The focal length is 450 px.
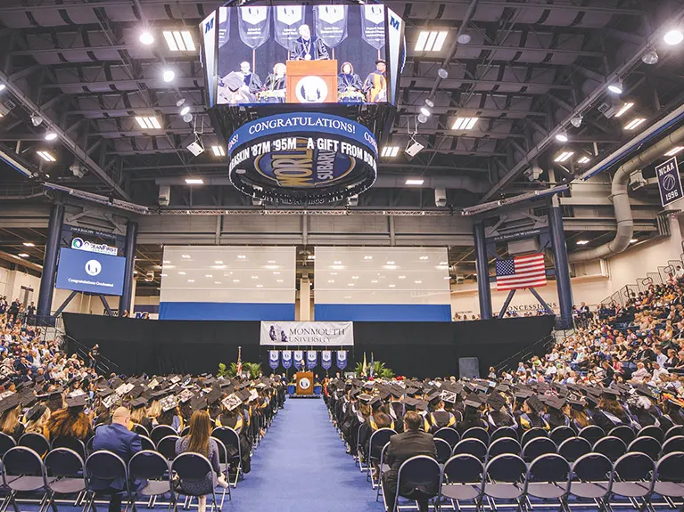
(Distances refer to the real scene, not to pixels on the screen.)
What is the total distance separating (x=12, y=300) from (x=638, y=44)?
116 feet

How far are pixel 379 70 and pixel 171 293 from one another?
1713 centimetres

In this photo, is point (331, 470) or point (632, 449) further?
point (331, 470)

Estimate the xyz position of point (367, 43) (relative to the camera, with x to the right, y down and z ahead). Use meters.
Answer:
(0.48, -4.24, 8.96)

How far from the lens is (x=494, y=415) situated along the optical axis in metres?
7.12

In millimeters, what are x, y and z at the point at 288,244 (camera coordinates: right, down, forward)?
(-2920, -615, 23596)

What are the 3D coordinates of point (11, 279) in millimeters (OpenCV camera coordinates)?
(-22628, 1584, 28875)

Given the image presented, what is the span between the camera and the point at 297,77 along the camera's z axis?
8761 millimetres

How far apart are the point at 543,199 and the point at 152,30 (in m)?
18.3

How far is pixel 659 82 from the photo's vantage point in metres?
15.1

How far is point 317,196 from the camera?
38.5 ft

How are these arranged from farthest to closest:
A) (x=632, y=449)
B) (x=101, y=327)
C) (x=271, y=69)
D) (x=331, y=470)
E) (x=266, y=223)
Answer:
(x=266, y=223) → (x=101, y=327) → (x=271, y=69) → (x=331, y=470) → (x=632, y=449)

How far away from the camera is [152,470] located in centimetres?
389

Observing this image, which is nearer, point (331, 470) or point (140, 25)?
point (331, 470)

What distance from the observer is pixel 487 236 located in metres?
24.0

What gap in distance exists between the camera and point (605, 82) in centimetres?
1309

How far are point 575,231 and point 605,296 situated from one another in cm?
732

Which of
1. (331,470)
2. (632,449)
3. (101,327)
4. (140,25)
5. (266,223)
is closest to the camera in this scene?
(632,449)

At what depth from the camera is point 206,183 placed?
21565mm

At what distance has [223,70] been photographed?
8773 millimetres

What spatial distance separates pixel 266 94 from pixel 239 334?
15.3 metres

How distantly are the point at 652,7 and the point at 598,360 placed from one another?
10.6 m
